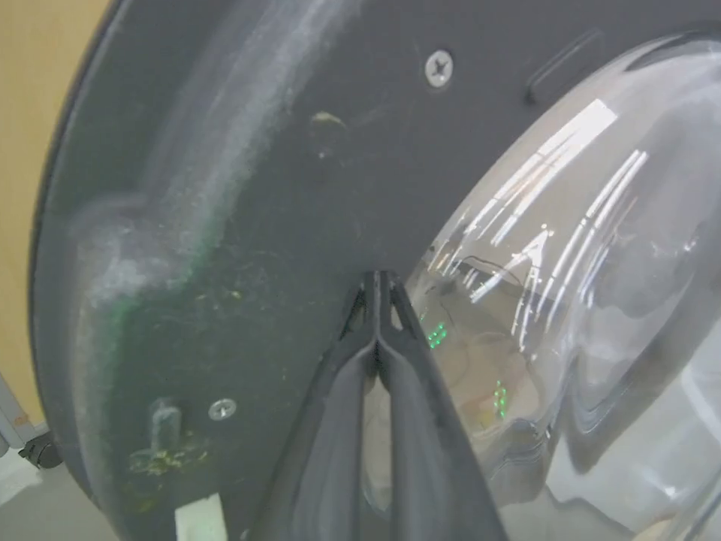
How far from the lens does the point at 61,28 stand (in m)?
0.419

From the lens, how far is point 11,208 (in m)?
0.483

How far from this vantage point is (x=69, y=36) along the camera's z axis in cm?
42.6

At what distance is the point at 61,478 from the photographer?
2.360 feet

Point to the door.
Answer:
[245, 187]

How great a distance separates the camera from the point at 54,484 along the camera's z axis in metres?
0.714

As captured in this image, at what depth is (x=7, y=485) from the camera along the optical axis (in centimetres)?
67.9
